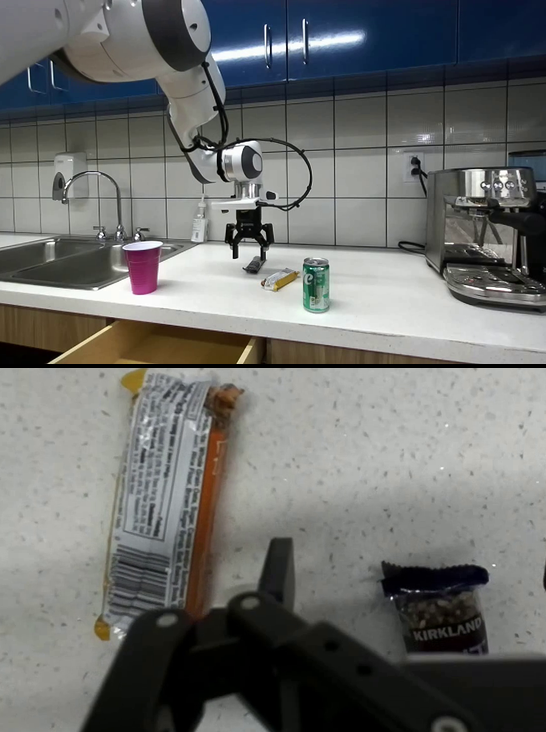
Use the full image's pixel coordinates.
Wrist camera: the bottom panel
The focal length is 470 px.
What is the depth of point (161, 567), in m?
0.192
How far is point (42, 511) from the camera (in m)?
0.216
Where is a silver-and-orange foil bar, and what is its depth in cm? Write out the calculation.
Pixel: (164, 494)
Opposite edges: (114, 502), (212, 518)
Size in the image = √((212 - 114)² + (518 - 502)²) = 99 px
Real size ≈ 3.9 cm
Depth = focal length · real size / size in the image = 470 · 3.9 / 99 = 18.5 cm
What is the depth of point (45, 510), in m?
0.216
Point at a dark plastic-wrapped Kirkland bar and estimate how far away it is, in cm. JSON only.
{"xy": [442, 613], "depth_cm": 20.4}
